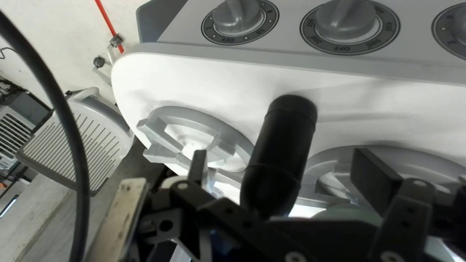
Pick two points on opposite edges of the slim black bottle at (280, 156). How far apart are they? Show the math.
True size: about 3.0 cm
Opposite edges: (254, 148), (305, 165)
Size in pixels = sqrt((305 - 254)^2 + (165 - 148)^2) = 54 px
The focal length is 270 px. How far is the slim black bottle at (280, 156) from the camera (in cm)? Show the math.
Depth = focal length * true size / size in pixels = 270 * 3.0 / 54 = 15.0 cm
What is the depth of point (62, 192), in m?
2.29
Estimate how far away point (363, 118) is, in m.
0.16
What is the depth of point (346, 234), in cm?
8.8
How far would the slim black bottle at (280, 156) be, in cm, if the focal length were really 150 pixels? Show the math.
Depth = focal length * true size / size in pixels = 150 * 3.0 / 54 = 8.3 cm
